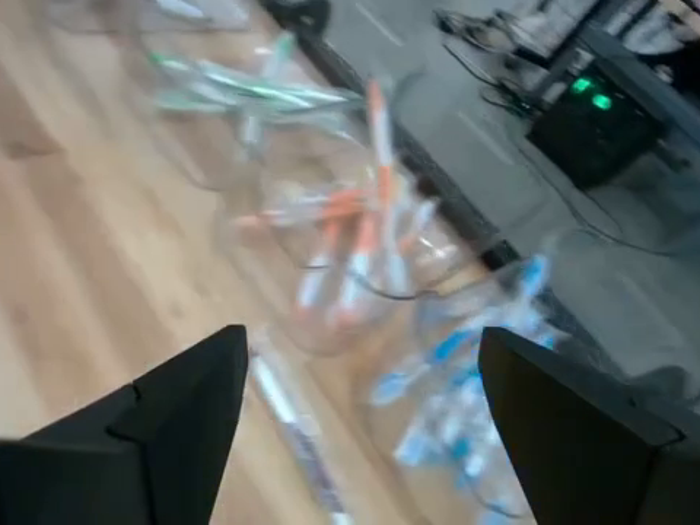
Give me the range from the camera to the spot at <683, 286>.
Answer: About 2648 mm
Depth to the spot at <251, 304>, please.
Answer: About 351 mm
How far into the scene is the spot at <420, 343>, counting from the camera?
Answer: About 404 mm
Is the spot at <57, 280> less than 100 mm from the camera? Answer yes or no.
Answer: No
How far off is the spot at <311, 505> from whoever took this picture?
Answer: About 291 mm
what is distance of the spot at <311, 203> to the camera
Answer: About 422 mm
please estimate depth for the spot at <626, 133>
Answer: About 2588 mm
